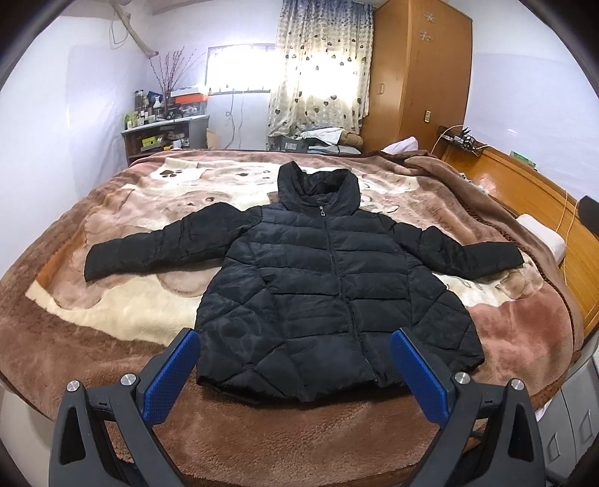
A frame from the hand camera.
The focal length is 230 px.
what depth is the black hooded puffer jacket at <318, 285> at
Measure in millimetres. 431 mm
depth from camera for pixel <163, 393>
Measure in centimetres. 6.6 cm
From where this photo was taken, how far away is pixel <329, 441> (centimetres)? 22.5 cm
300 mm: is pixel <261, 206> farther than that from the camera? yes
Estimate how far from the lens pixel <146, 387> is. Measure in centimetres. 6.0 cm
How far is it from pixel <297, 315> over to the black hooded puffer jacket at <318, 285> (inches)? 3.3 in
